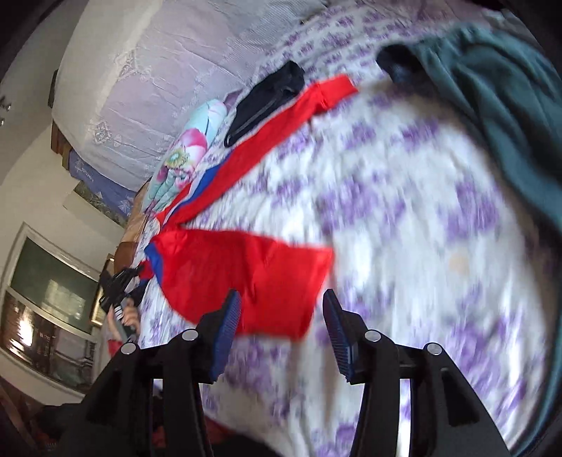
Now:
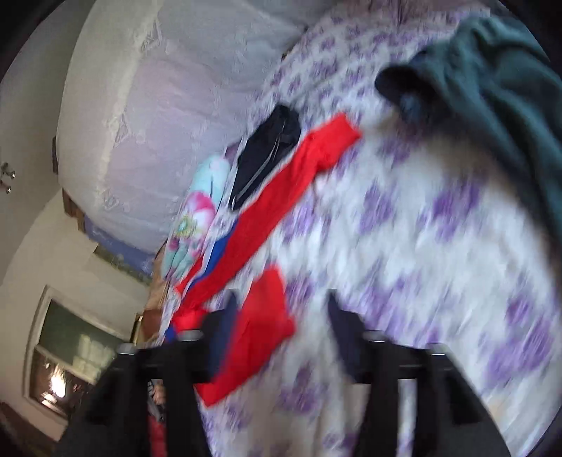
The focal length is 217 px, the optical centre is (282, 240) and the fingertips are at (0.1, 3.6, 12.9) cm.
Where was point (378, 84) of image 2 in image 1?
[378, 57]
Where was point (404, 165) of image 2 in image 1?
[387, 111]
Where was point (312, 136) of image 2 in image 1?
[315, 86]
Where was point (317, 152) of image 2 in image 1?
[319, 96]
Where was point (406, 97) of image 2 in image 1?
[398, 66]
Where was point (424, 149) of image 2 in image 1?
[405, 101]
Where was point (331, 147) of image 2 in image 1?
[331, 95]
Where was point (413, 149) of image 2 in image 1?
[397, 101]
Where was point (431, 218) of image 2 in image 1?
[402, 139]
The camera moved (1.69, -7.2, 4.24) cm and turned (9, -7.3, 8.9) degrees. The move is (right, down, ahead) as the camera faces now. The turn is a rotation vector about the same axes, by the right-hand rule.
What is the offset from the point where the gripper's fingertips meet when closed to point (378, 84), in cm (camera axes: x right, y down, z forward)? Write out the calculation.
Same point in image 1: (378, 57)
Lens distortion: too large to triangulate
Depth ≈ 15.8 cm
Right of the camera ≈ 9.5 cm
Down from the camera ≈ -15.3 cm
From the fingertips = (right, down, depth) − fingertips = (9.5, -15.3, 15.8) − (0.1, 3.6, 12.9) = (9.4, -18.9, 2.9) cm
If I closed now, would that point be between the fingertips? no
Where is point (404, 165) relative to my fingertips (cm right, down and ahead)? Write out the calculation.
Same point in image 1: (387, 111)
Lens distortion: too large to triangulate
Depth ≈ 16.3 cm
Right of the camera ≈ 10.8 cm
Down from the camera ≈ -6.6 cm
From the fingertips = (right, down, depth) − fingertips = (10.8, -6.6, 16.3) − (0.1, 3.6, 12.9) = (10.7, -10.2, 3.4) cm
If I closed now, would that point be between the fingertips? no
